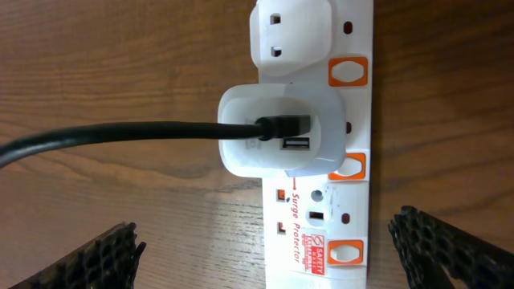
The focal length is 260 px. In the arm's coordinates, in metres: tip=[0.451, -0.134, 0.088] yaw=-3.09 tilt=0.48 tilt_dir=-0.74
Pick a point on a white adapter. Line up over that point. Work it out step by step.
White adapter: at (306, 155)
Spot straight below the gripper: (294, 189)
Error right in the image ≈ 0.012 m
Error up in the image ≈ 0.026 m
Image right, in the arm's axes = (cos(yaw), sin(yaw)) = (cos(-3.09), sin(-3.09)) = (-0.999, -0.052)
Image up, in the arm's axes = (-sin(yaw), cos(yaw)) = (0.052, -0.999)
Move = error right · image right + error up · image up = 0.012 · (-0.999, -0.052) + 0.026 · (0.052, -0.999) = (-0.011, -0.027) m
New position = tip + move = (0.451, -0.134) + (-0.011, -0.027) = (0.440, -0.161) m
Length of the move = √((-0.011)² + (-0.027)²) = 0.029 m
Lined up to begin with (within 0.02 m)? 0.029 ≥ 0.02, so no
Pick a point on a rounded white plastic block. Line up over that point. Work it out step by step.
Rounded white plastic block: at (290, 22)
Spot straight below the gripper: (294, 189)
Error right in the image ≈ -0.003 m
Error up in the image ≈ 0.097 m
Image right, in the arm's axes = (cos(yaw), sin(yaw)) = (cos(-3.09), sin(-3.09)) = (-0.999, -0.052)
Image up, in the arm's axes = (-sin(yaw), cos(yaw)) = (0.052, -0.999)
Move = error right · image right + error up · image up = -0.003 · (-0.999, -0.052) + 0.097 · (0.052, -0.999) = (0.008, -0.097) m
New position = tip + move = (0.451, -0.134) + (0.008, -0.097) = (0.459, -0.231) m
Length of the move = √(0.008² + (-0.097)²) = 0.097 m
Lined up to begin with (within 0.02 m)? 0.097 ≥ 0.02, so no
